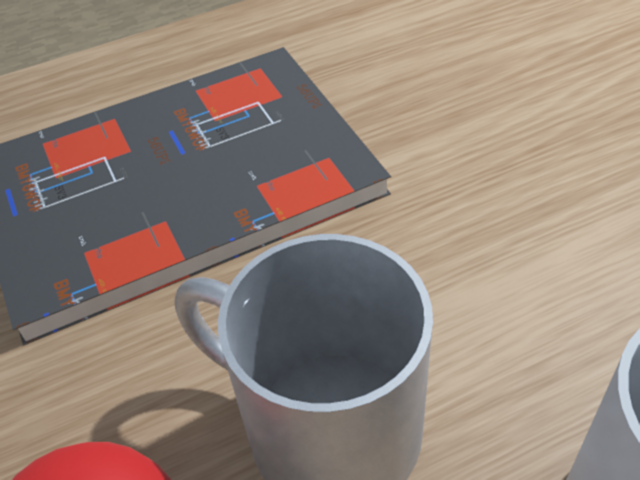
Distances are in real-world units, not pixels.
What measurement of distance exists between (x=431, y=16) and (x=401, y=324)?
322 mm

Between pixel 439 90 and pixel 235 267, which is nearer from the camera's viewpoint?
pixel 235 267

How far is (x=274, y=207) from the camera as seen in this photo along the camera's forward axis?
421 mm

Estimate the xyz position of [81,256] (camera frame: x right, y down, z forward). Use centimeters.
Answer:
(-13.0, 0.9, 40.6)

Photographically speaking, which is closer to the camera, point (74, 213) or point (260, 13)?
point (74, 213)

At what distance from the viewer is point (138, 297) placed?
0.403m

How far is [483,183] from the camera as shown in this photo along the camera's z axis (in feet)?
1.458

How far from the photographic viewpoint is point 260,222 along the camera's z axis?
0.414 m

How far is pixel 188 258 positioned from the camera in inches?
15.77

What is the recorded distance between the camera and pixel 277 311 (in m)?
0.326

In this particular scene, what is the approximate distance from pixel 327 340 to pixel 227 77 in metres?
0.225

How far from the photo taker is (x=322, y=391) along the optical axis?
35.5 centimetres

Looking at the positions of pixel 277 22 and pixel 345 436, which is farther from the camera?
pixel 277 22

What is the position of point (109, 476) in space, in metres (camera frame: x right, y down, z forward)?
(-0.075, 0.085, 0.268)

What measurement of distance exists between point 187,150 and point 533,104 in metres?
0.225

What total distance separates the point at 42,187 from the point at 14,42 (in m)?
1.625

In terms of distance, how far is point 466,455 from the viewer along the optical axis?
334 mm

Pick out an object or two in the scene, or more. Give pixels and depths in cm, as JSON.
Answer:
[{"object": "mug", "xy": [322, 351], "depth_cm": 36.4}]
